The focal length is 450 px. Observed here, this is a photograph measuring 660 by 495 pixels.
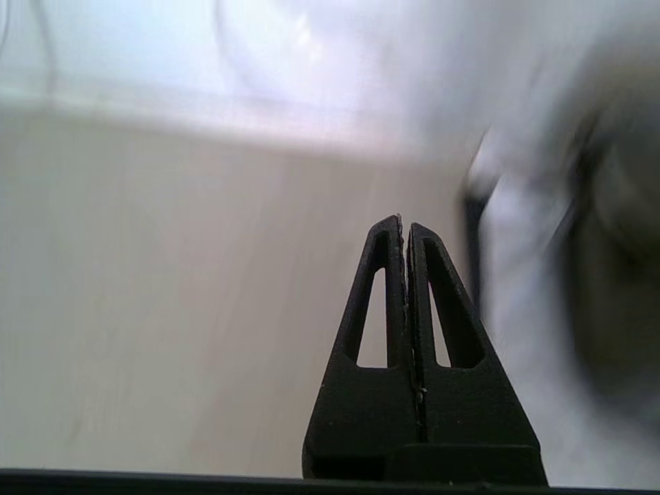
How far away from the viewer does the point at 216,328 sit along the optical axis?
0.475 metres

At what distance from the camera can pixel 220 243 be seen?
0.550 m

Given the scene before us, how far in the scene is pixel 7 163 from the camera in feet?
2.071

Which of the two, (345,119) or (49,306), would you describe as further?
(345,119)

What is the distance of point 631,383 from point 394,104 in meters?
0.475

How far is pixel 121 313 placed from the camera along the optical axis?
1.584ft

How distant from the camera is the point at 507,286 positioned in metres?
0.517

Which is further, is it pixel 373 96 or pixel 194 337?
pixel 373 96

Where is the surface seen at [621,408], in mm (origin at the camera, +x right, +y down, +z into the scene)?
(260, 144, 378)

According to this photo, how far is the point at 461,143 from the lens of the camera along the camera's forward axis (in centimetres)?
69.2

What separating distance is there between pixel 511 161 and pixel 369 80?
24.3cm

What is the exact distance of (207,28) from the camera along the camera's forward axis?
626mm

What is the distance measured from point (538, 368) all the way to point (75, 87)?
0.765 m

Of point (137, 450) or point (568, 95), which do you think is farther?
point (568, 95)

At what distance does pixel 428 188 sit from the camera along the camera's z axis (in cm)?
64.5

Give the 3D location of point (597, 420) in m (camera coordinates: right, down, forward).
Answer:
(0.259, 0.168, 0.414)

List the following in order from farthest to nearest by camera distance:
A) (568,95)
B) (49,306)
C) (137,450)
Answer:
(568,95)
(49,306)
(137,450)

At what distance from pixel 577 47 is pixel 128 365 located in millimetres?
660

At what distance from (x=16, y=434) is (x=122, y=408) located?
0.286 feet

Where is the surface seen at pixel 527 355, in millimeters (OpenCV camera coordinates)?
(209, 114, 459)

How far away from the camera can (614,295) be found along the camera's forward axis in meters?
0.428

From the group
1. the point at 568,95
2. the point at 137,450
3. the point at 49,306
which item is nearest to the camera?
the point at 137,450

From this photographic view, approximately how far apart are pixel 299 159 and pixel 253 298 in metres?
0.255
